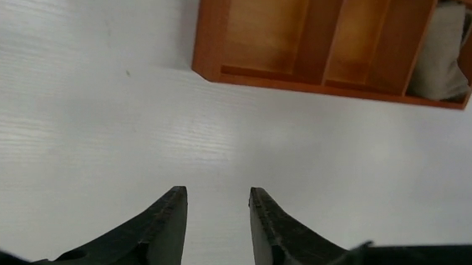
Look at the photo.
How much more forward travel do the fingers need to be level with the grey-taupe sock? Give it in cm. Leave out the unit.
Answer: 16
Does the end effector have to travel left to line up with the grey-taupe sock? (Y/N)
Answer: N.
